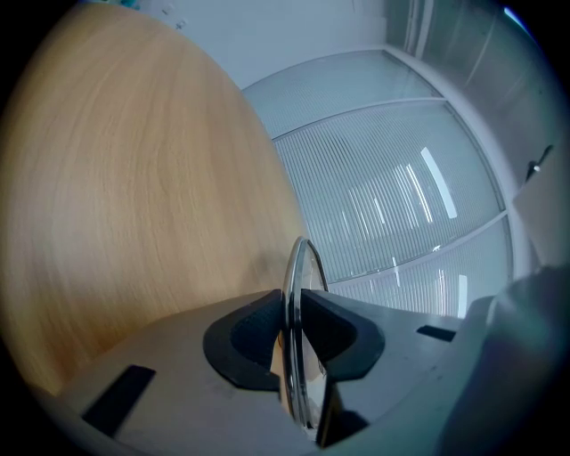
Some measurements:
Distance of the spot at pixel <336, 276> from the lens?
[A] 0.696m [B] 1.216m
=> A
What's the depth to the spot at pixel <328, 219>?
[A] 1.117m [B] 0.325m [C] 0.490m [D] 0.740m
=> D
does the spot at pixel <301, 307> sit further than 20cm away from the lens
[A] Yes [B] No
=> B
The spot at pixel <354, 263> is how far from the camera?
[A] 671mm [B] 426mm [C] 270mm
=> A
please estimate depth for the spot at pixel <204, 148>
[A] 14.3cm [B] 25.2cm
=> A
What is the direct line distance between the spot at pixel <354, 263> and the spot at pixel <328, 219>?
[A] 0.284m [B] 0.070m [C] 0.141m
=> A
